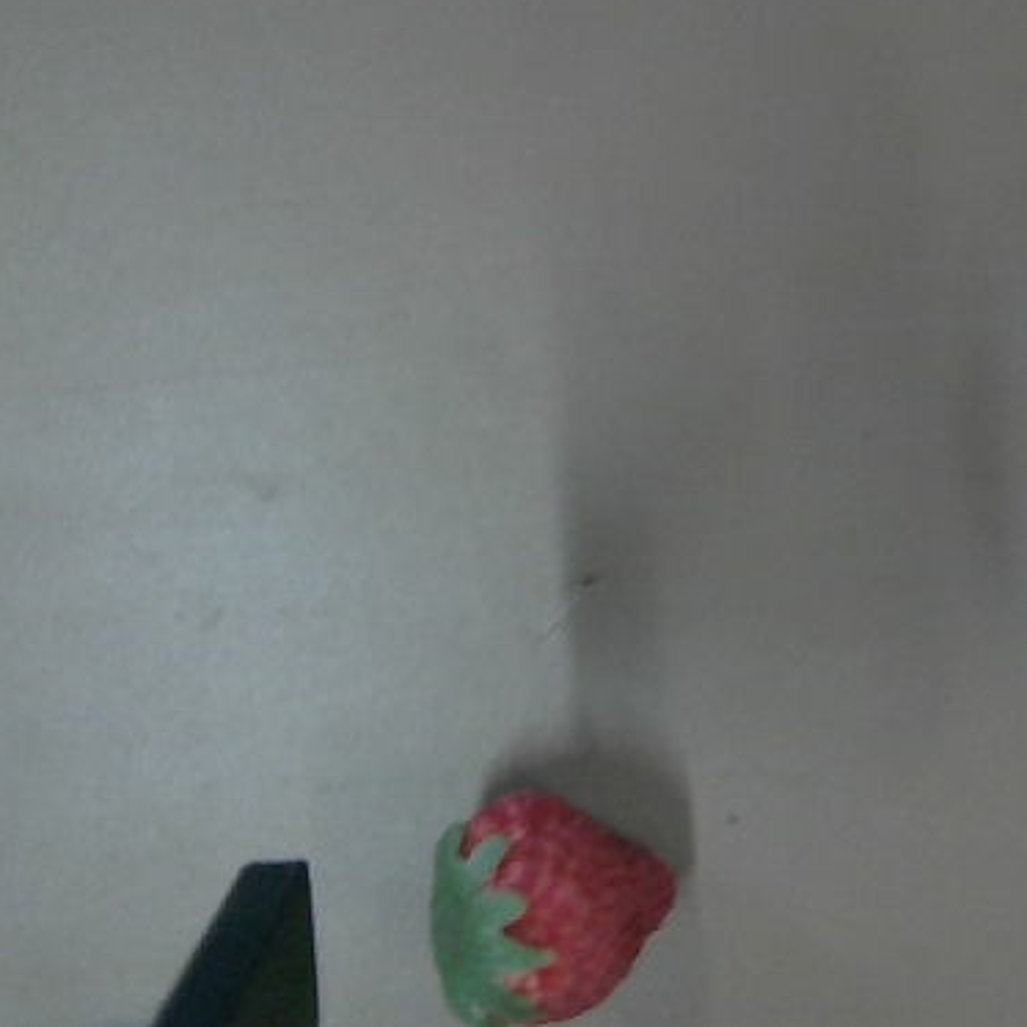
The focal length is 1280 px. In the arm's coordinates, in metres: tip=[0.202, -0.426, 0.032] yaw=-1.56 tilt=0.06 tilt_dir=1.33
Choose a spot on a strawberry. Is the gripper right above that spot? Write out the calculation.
Strawberry: at (552, 907)
Going straight down, the gripper lands at: (691, 773)
Offset right in the picture ≈ -0.020 m
Offset up in the picture ≈ -0.011 m
Picture right, in the arm's axes = (cos(yaw), sin(yaw)) = (cos(-1.56), sin(-1.56)) = (0.011, -1.000)
Picture up, in the arm's axes = (-sin(yaw), cos(yaw)) = (1.000, 0.011)
Move = offset right × picture right + offset up × picture up = -0.020 × (0.011, -1.000) + (-0.011) × (1.000, 0.011) = (-0.011, 0.020) m
New position = tip + move = (0.202, -0.426) + (-0.011, 0.020) = (0.191, -0.406) m
Distance to move = √((-0.011)² + 0.020²) = 0.023 m
Lined up (within 0.02 m)? 0.023 ≥ 0.02, so no
